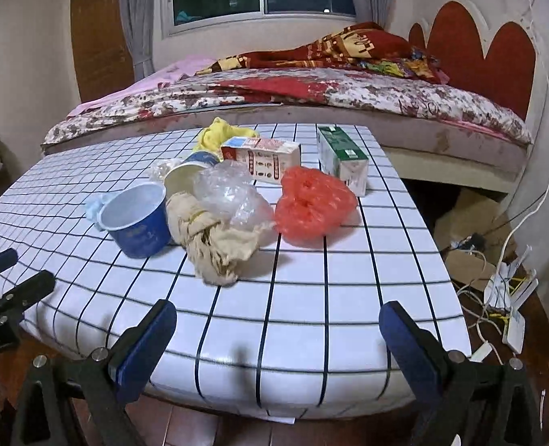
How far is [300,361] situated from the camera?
15.0 centimetres

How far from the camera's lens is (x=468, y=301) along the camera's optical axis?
59.7cm

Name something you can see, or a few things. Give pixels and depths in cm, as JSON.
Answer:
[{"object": "blue cup", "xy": [138, 223], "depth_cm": 21.0}]

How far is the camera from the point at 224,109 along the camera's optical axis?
1.950 feet

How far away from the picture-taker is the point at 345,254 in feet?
0.741

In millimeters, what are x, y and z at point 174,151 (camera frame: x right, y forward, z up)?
(-207, 472, 150)

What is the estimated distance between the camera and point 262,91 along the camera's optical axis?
572 millimetres

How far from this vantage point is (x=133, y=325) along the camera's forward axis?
0.174m

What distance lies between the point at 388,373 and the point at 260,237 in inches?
5.63

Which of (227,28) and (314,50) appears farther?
(227,28)

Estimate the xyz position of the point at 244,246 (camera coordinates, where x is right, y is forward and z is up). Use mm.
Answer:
(-23, 193, -18)

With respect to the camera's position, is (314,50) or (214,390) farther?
(314,50)

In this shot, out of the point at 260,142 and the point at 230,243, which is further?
the point at 260,142

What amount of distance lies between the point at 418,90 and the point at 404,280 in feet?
2.169

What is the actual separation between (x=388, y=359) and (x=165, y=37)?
7.982ft

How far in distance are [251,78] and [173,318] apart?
0.837 meters

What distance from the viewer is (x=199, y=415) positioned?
421mm

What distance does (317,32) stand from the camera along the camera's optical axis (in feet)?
4.935
